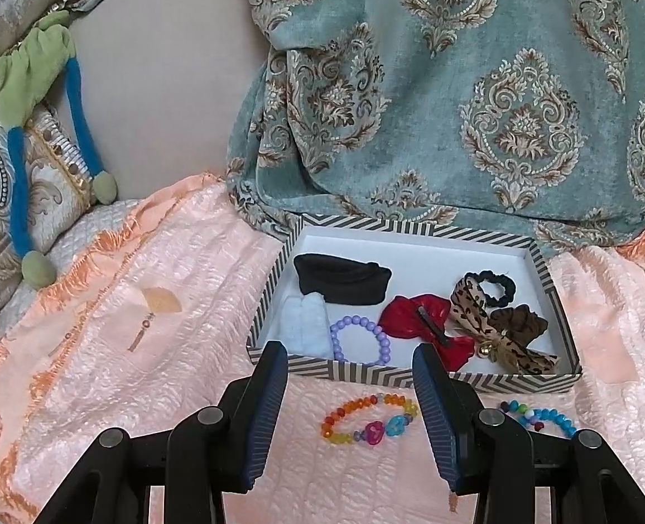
The point at (148,477) sits 2.5 inches from the camera.
From the lens, the point at (340,316) is about 14.7 inches away.
For the point at (408,375) versus the point at (178,256), the deeper object is the point at (178,256).
